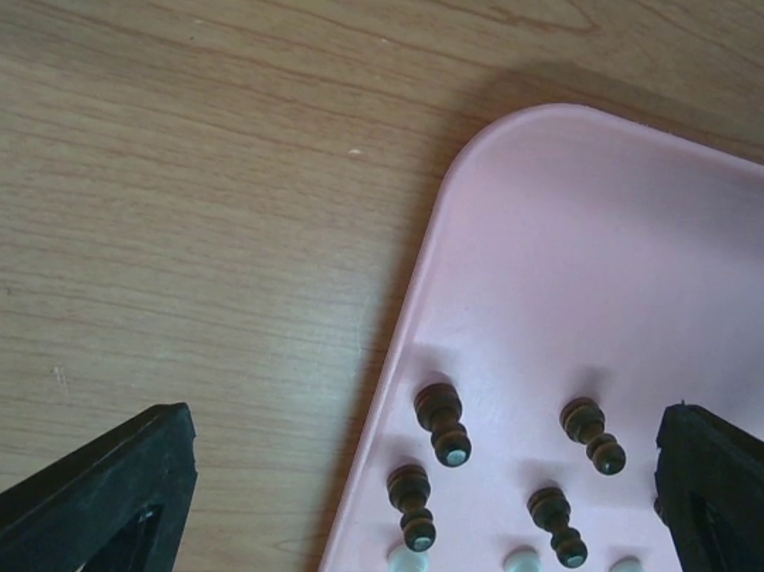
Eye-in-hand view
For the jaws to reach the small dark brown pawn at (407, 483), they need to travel 0.7cm to the left, 8.7cm down and 6.7cm forward.
